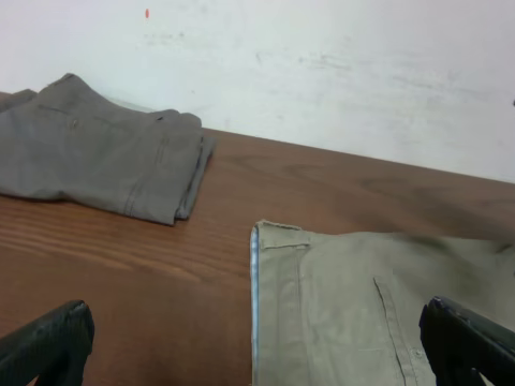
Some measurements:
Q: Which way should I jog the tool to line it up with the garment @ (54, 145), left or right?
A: Left
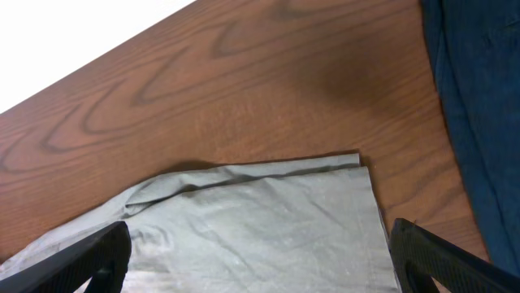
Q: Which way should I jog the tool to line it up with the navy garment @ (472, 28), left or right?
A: Right
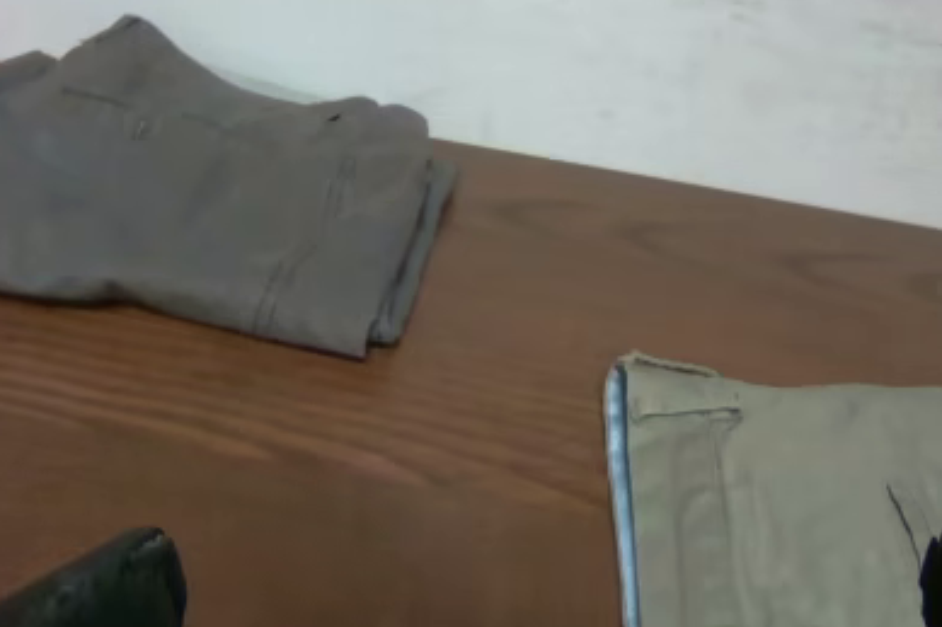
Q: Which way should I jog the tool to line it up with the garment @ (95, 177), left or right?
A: Left
